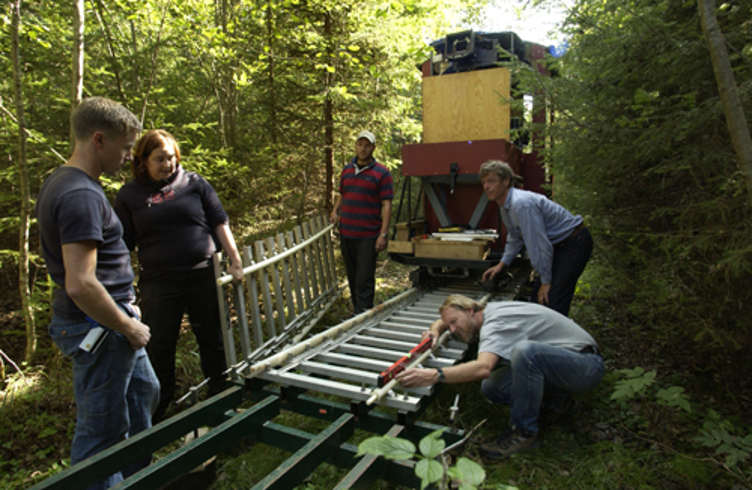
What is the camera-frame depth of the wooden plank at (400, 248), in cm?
539.5
